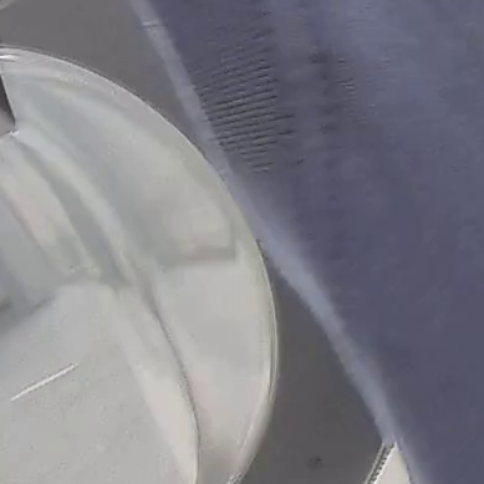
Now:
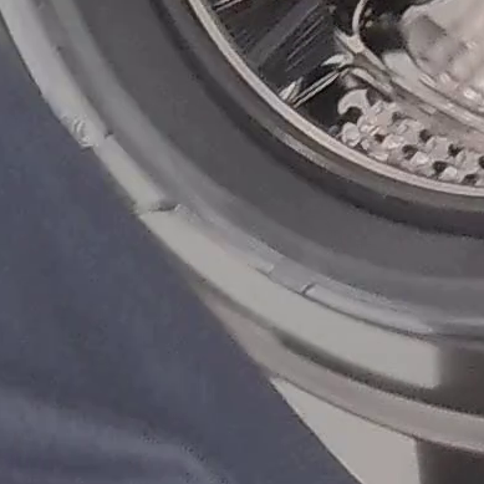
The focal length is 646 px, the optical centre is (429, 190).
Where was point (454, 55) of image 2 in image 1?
out of view
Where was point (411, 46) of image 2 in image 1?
out of view
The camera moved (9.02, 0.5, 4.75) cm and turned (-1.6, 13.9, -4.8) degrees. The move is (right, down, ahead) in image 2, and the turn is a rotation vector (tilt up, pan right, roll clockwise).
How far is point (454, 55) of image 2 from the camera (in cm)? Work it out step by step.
Same point in image 1: out of view, so can't triangulate
Estimated depth ~ 52.2 cm
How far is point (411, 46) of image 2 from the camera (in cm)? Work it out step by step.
Same point in image 1: out of view, so can't triangulate
Estimated depth ~ 54.1 cm
